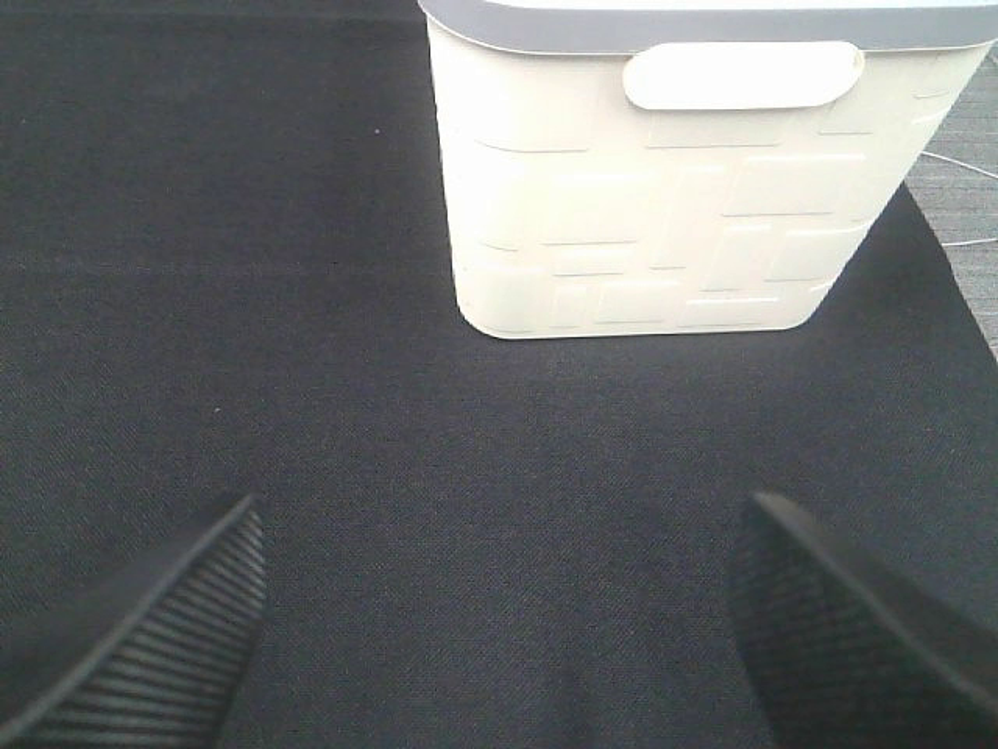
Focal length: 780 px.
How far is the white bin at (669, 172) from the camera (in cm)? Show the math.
Actual size ≈ 19.4 cm
Opposite edges: (443, 170), (909, 170)
Size in the image = 909 - 443 = 466 px
Distance = focal length × actual size / size in the image = 780 × 19.4 / 466 = 32.5 cm
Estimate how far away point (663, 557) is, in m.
0.34
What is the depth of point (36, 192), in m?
0.46
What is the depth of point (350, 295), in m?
0.43
